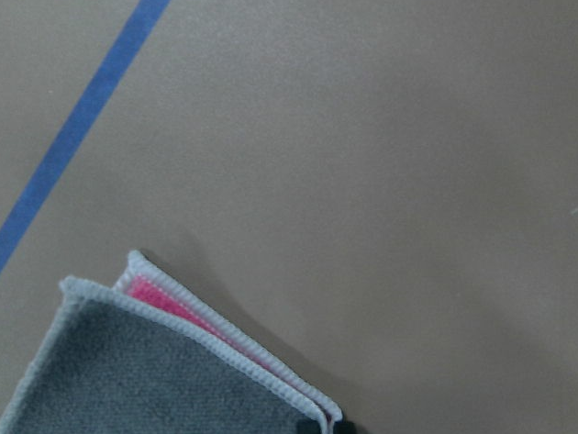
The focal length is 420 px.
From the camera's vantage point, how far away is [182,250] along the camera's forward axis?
0.165 metres

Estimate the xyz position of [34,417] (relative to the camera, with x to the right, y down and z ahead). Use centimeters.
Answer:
(-10.5, 8.2, 17.4)

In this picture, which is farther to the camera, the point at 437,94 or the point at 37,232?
the point at 37,232

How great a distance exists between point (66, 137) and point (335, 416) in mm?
151

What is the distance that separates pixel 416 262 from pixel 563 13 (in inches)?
3.76

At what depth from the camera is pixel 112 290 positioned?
0.536ft

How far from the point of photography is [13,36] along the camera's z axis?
17.0 cm

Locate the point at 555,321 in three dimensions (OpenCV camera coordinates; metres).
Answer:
(0.092, 0.036, 0.145)

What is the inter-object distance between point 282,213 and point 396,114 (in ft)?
0.178

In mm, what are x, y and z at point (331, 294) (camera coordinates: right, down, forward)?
(16, 29, 157)

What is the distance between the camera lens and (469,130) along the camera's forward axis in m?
0.145

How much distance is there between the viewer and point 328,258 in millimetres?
156

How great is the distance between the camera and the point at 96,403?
6.64 inches

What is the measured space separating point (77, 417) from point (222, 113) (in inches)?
5.30

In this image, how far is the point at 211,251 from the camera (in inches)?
6.43

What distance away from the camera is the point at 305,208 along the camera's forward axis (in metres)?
0.156

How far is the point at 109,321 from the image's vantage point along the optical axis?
165 millimetres

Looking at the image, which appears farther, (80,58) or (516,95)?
(80,58)

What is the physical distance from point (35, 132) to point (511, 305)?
0.193m

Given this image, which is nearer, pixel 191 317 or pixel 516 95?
pixel 516 95

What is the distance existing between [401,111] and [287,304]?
0.081 metres
